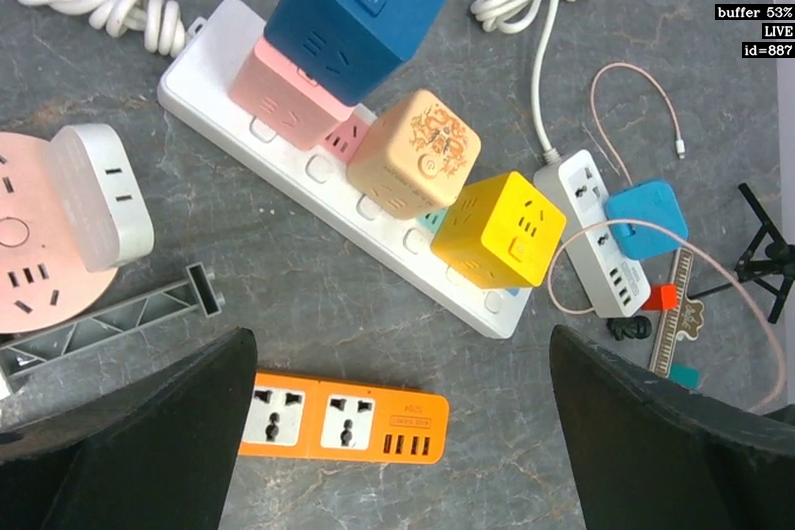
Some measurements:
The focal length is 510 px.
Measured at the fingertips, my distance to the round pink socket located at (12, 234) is 223 millimetres.
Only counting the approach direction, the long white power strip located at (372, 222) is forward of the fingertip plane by 170 millimetres.
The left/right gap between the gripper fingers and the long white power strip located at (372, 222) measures 21 millimetres to the left.
